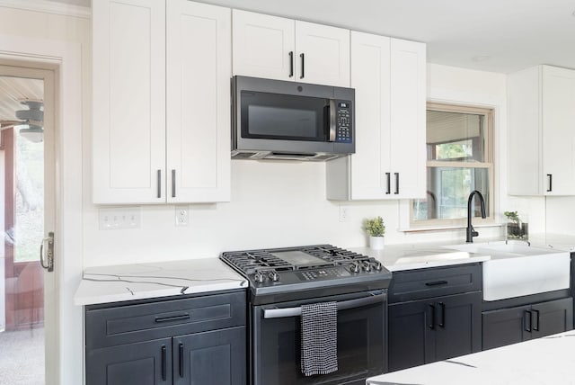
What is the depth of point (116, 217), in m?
2.334
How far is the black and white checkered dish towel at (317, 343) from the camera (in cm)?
198.3
